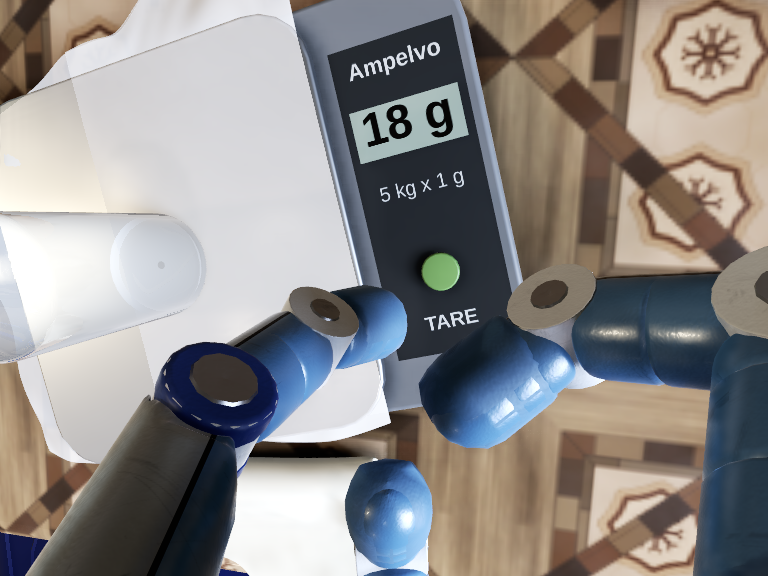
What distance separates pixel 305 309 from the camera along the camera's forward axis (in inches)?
4.29

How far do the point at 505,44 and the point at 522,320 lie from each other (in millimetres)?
209

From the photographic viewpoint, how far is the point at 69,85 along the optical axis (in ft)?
0.905

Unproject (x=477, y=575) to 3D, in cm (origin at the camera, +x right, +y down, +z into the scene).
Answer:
(5.1, 15.8, 29.5)

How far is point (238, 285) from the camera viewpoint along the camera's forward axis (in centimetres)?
27.0

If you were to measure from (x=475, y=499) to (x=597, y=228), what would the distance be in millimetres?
156

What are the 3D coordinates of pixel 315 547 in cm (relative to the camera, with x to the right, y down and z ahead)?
(-4.0, 15.1, 31.2)

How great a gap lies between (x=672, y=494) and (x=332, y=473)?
0.172 m

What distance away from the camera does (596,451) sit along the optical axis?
273 mm

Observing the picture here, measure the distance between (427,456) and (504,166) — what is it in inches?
6.23

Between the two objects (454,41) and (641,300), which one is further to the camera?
(454,41)

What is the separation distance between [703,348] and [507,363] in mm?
28

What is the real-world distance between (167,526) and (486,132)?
0.720 ft

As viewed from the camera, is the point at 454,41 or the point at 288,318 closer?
the point at 288,318

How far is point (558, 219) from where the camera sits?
263 millimetres

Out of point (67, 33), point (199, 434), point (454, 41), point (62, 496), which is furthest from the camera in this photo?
point (62, 496)

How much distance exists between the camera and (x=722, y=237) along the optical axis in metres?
0.249

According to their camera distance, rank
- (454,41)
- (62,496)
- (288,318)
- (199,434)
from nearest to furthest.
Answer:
(199,434) < (288,318) < (454,41) < (62,496)

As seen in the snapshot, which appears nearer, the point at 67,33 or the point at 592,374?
the point at 592,374

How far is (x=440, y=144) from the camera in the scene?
0.248 metres

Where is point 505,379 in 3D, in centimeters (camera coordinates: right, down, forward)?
(2.0, 1.5, 8.9)

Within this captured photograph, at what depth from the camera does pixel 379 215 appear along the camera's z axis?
0.258m

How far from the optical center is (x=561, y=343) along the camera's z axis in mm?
89
